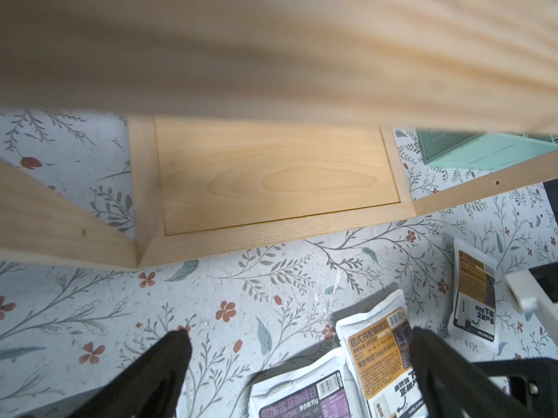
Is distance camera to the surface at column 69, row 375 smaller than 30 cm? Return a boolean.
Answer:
True
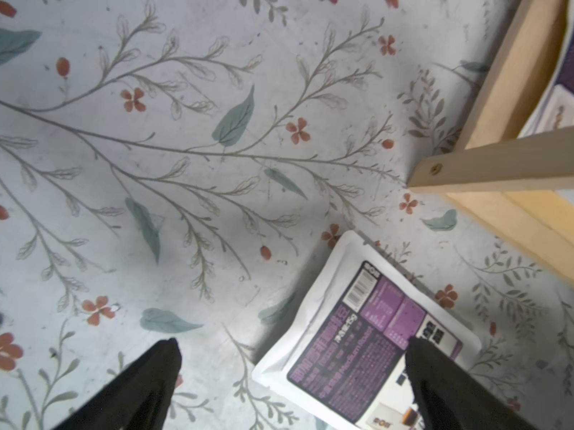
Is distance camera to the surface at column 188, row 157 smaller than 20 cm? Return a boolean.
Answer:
True
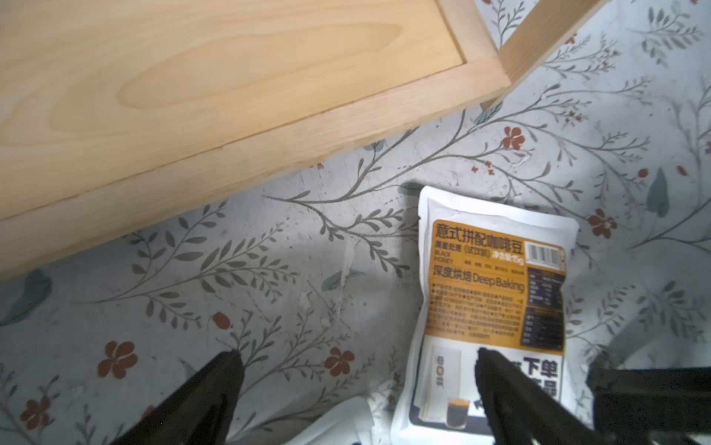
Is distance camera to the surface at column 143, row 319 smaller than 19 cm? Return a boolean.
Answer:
True
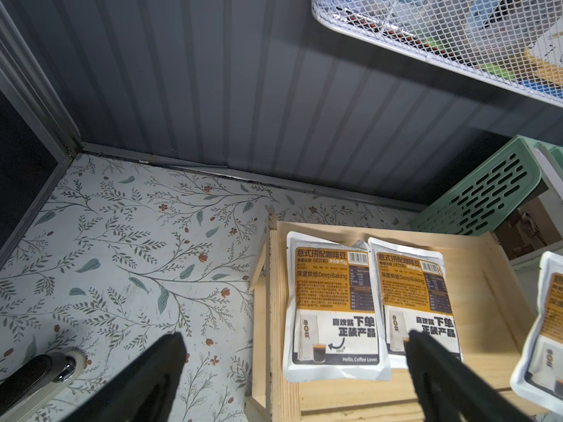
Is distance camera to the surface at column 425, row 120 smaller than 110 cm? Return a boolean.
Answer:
True
